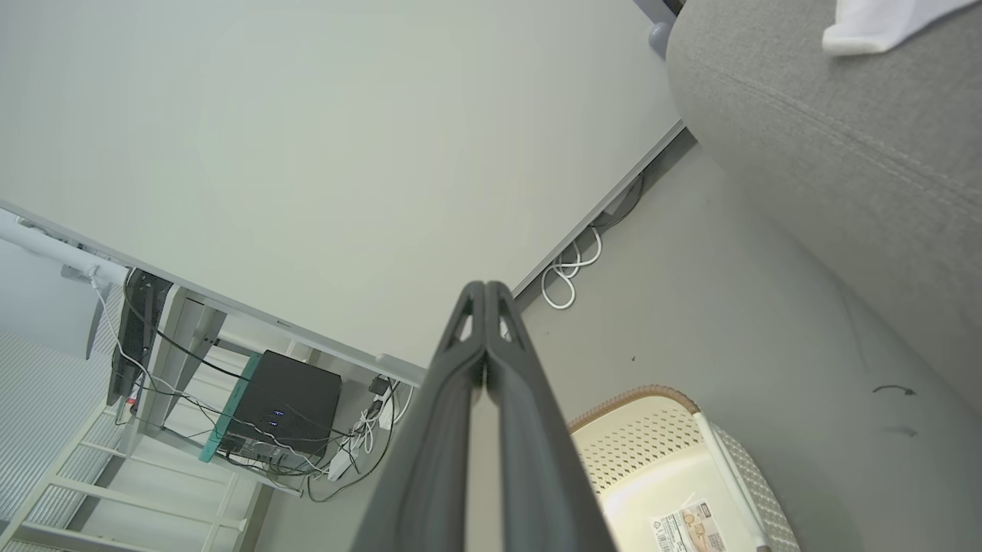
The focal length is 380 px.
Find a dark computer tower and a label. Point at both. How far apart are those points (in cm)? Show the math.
Dark computer tower: pixel (291, 382), depth ≈ 207.4 cm
Label: pixel (687, 531), depth ≈ 44.7 cm
Offset in the image plane ≈ 136.0 cm
Depth offset = 207.4 - 44.7 = 162.7 cm
Distance = √(offset in the image plane² + depth offset²) = √(136.0² + 162.7²) = 212.1 cm
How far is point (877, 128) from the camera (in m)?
0.171
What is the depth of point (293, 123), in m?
0.652
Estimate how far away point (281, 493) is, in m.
2.278
